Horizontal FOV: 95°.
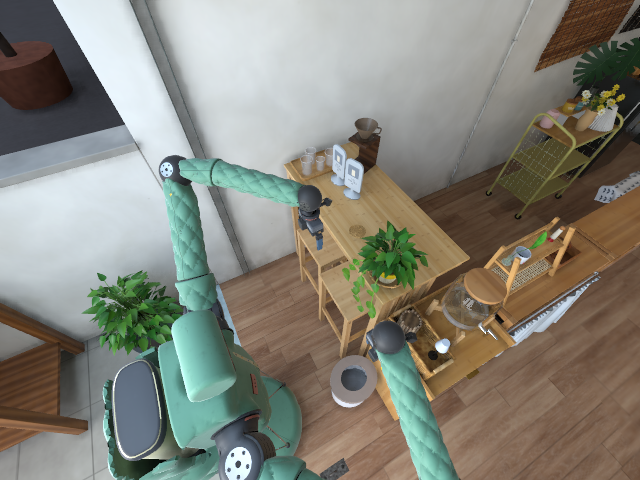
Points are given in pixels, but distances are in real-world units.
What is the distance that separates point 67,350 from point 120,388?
1.777 m

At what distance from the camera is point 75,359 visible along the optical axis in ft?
6.945

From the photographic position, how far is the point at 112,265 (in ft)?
5.960

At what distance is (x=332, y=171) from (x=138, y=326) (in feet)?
4.636

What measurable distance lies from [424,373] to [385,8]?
5.804 ft

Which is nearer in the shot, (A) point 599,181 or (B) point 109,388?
(B) point 109,388

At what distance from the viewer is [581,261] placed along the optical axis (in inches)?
62.01

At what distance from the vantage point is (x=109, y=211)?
1.557 meters

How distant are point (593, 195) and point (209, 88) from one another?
380.5cm

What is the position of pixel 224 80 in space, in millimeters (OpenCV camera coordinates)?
(-445, -743, 1366)

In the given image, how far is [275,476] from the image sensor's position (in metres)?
0.753

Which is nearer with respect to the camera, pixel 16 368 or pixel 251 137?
pixel 251 137

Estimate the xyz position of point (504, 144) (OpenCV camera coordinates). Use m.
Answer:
(1.957, -1.013, 3.110)

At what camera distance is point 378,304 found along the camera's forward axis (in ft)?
4.476

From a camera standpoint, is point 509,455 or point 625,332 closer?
point 509,455

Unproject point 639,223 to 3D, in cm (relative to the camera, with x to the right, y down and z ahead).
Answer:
(188.7, -9.7, 173.2)

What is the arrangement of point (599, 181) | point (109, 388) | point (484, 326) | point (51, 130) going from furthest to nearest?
point (51, 130), point (599, 181), point (484, 326), point (109, 388)

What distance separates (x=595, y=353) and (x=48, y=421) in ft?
11.506

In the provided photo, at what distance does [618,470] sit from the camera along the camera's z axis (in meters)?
1.717

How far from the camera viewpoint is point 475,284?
46.17 inches

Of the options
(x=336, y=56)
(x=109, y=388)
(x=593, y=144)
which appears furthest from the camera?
(x=593, y=144)

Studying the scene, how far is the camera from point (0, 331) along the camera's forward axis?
69.76 inches

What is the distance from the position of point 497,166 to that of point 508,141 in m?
0.336
